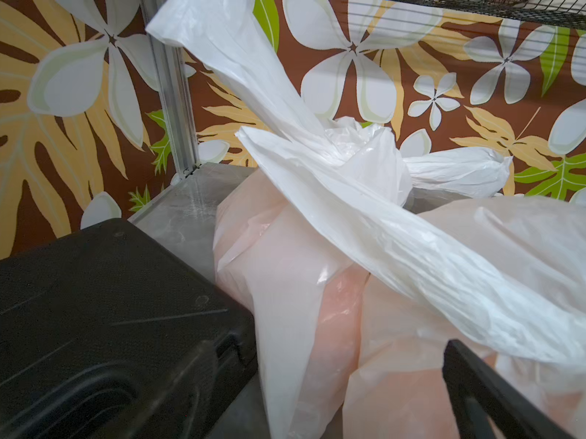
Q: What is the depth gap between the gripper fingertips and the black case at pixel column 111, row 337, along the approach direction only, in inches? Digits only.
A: 1.4
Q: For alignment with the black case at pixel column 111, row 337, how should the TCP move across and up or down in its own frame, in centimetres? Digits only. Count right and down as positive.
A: [-12.5, 3.4]
